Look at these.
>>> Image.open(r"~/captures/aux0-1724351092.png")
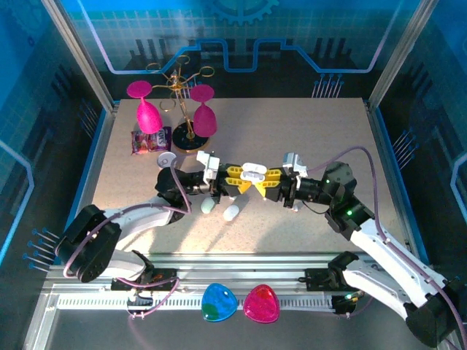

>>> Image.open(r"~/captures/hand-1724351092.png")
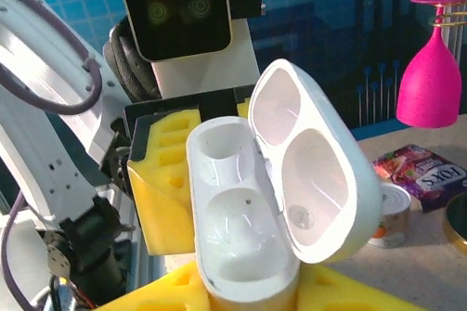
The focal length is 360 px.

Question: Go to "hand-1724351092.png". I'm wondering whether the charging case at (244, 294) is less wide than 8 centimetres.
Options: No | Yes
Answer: Yes

